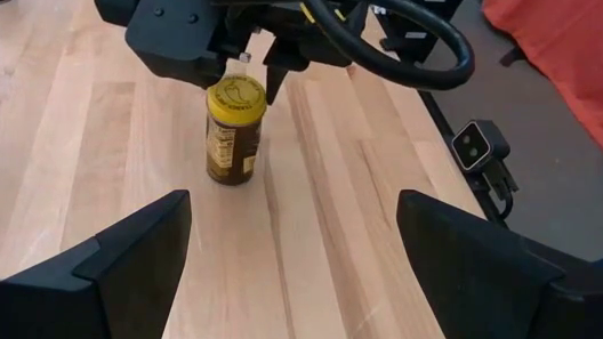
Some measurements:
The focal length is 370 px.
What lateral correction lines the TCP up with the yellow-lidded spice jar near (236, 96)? Left 2.9 cm
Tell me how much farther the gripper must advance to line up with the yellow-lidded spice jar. Roughly 20.1 cm
